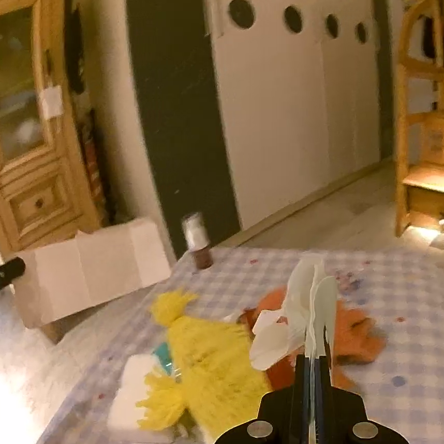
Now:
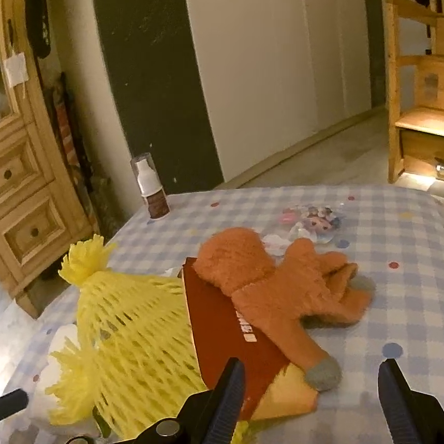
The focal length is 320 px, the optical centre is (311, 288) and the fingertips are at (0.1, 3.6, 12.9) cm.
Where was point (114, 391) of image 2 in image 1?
[201, 406]
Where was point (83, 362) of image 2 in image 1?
[173, 383]
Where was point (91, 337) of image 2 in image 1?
[182, 365]
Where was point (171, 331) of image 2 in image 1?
[242, 364]
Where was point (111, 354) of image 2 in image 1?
[202, 378]
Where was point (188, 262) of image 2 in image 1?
[247, 311]
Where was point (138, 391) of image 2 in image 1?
[220, 407]
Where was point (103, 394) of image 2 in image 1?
[193, 408]
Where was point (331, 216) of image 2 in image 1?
[353, 279]
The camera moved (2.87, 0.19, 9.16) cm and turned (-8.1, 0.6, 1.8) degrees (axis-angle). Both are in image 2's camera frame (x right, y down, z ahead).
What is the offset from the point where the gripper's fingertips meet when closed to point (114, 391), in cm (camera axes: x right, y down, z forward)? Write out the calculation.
In image 1: (201, 406)
Lens distortion: too large to triangulate
Depth by eye ≈ 14.5 cm
Right of the camera ≈ -10.8 cm
Down from the camera ≈ 5.6 cm
From the fingertips = (right, down, depth) − fingertips = (-10.8, 5.6, 14.5) − (0.1, 3.6, 12.9) = (-10.9, 2.0, 1.6) cm
Between the fingers? no
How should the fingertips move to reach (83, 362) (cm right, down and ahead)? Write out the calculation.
In image 1: (173, 383)
Lens distortion: too large to triangulate
Depth by eye ≈ 16.4 cm
Right of the camera ≈ -14.7 cm
Down from the camera ≈ 4.8 cm
From the fingertips = (right, down, depth) − fingertips = (-14.7, 4.8, 16.4) − (0.1, 3.6, 12.9) = (-14.8, 1.2, 3.5) cm
Between the fingers? no
